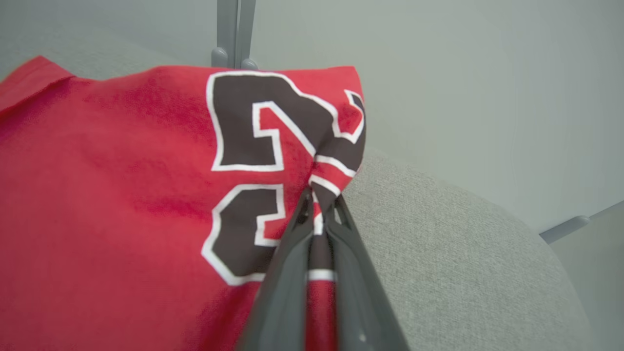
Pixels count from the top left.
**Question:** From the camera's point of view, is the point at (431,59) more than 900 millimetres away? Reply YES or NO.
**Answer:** NO

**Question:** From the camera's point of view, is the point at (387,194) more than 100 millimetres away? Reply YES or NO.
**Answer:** YES

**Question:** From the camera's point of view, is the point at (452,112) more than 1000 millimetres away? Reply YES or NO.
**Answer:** NO

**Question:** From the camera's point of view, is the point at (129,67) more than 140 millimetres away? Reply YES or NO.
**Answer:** YES

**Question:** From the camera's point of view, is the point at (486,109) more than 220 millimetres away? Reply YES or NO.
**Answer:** YES

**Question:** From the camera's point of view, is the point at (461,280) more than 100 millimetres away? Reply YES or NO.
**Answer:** YES

